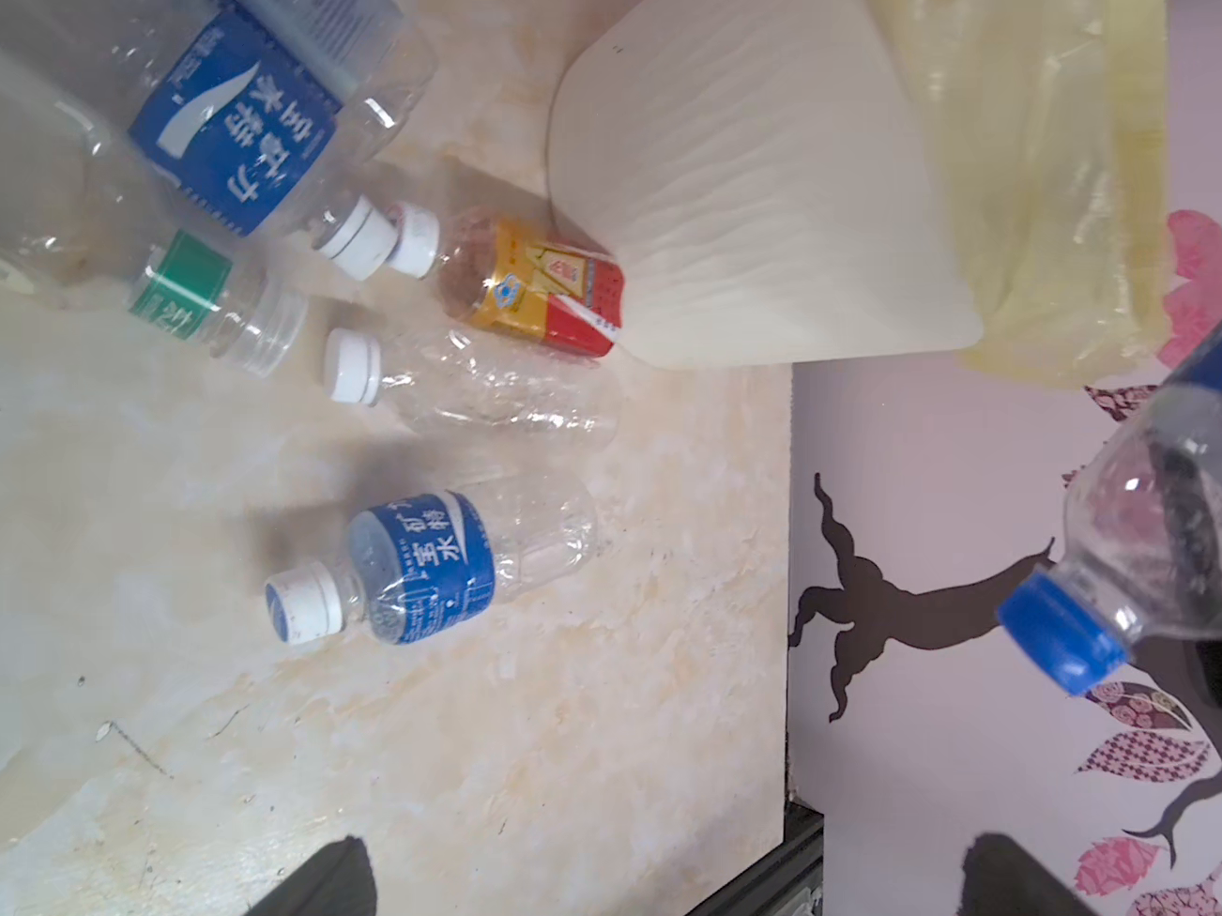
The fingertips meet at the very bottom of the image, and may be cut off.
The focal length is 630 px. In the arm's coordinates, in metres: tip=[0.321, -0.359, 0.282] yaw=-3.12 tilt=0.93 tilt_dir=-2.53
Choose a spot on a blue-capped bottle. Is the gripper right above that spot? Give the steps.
Blue-capped bottle: at (442, 555)
Spot straight below the gripper: (187, 645)
Gap right in the image ≈ 0.083 m
Gap up in the image ≈ 0.036 m
Image right, in the arm's axes = (cos(yaw), sin(yaw)) = (cos(-3.12), sin(-3.12)) = (-1.000, -0.022)
Image up, in the arm's axes = (-sin(yaw), cos(yaw)) = (0.022, -1.000)
Move = gap right × image right + gap up × image up = 0.083 × (-1.000, -0.022) + 0.036 × (0.022, -1.000) = (-0.082, -0.038) m
Goal = tip + move = (0.321, -0.359) + (-0.082, -0.038) = (0.239, -0.397) m
Distance to move = √((-0.082)² + (-0.038)²) = 0.090 m
Lined up (within 0.02 m)? 0.090 ≥ 0.02, so no
